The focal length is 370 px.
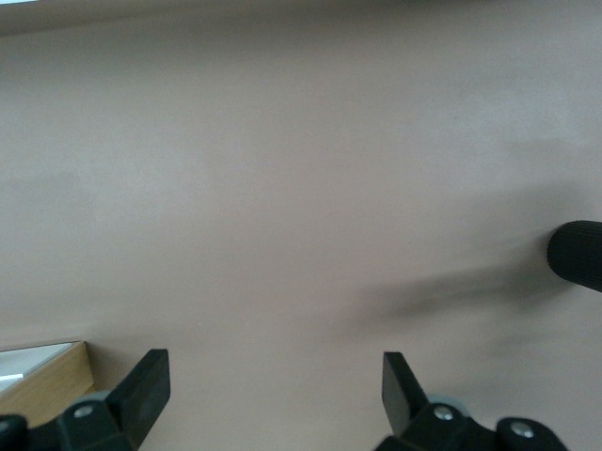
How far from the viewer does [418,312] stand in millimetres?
570

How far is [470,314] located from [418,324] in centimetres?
8.4

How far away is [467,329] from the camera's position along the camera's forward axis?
0.57 metres

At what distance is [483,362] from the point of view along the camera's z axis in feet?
1.89

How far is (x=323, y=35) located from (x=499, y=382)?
606mm

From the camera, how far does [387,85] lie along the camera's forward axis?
53.4 centimetres

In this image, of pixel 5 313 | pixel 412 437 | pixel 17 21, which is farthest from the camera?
pixel 5 313

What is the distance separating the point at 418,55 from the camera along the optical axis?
0.53 metres

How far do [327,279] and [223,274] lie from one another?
16.3 cm

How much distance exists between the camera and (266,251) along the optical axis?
564 mm

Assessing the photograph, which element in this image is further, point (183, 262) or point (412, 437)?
point (183, 262)

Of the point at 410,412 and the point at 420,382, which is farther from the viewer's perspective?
the point at 420,382

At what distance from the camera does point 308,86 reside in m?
0.54

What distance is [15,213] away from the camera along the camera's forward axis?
0.56m

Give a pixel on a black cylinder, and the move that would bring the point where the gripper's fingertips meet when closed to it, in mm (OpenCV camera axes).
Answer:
[576, 256], offset (387, -18, 333)

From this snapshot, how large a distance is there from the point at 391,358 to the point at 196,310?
15.35 inches

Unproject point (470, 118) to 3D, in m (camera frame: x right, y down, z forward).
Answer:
(0.249, -0.161, 0.538)

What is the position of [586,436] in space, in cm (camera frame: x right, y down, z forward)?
(45.8, 34.0, 58.7)
